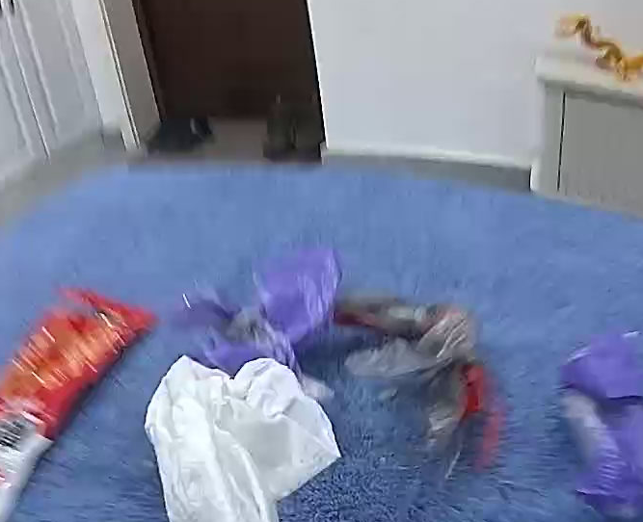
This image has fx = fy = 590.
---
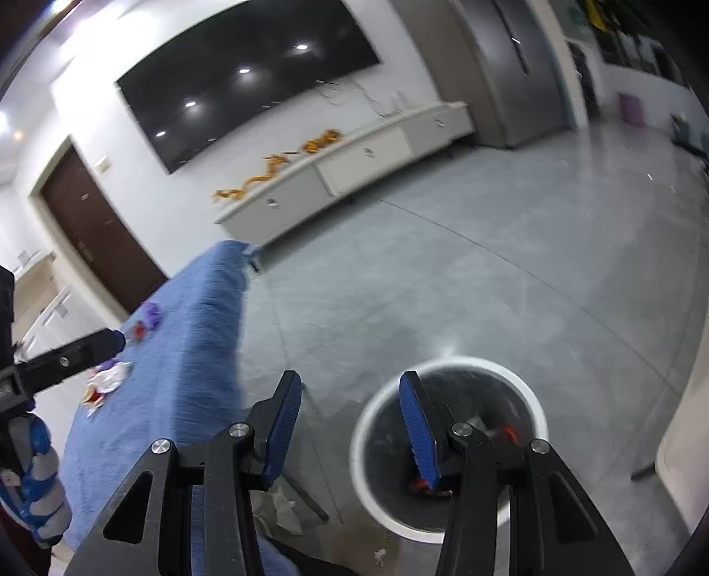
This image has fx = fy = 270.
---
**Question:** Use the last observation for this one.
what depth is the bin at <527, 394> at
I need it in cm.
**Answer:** 27.9

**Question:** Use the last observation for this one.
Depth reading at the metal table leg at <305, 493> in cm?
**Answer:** 54.2

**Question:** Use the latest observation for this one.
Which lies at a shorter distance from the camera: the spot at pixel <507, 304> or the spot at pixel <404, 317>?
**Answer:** spot at pixel <507, 304>

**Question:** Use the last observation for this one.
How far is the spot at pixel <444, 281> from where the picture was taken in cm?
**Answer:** 86.2

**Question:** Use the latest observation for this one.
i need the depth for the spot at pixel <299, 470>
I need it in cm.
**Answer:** 60.6

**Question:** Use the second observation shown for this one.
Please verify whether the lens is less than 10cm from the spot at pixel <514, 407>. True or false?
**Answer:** false

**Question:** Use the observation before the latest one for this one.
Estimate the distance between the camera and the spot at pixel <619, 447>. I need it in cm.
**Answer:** 16.1

